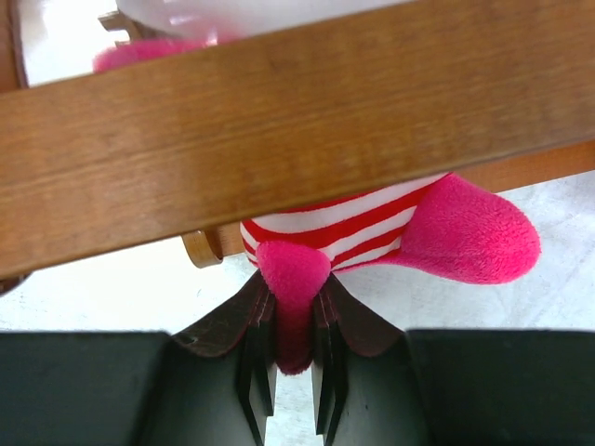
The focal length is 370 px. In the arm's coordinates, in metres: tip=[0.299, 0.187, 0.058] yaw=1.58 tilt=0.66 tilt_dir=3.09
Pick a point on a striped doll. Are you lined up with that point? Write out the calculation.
Striped doll: pixel (339, 228)
Going straight down, the gripper lands at: (288, 267)
Gap right in the picture ≈ 0.014 m
Gap up in the picture ≈ 0.024 m
Picture right, in the arm's axes = (cos(yaw), sin(yaw)) = (cos(1.58), sin(1.58)) = (-0.009, 1.000)
Picture up, in the arm's axes = (-sin(yaw), cos(yaw)) = (-1.000, -0.009)
Move = gap right × picture right + gap up × picture up = 0.014 × (-0.009, 1.000) + 0.024 × (-1.000, -0.009) = (-0.024, 0.014) m
Goal = tip + move = (0.299, 0.187) + (-0.024, 0.014) = (0.275, 0.201) m
Distance to move = √((-0.024)² + 0.014²) = 0.028 m
Lined up (within 0.02 m)? 0.028 ≥ 0.02, so no
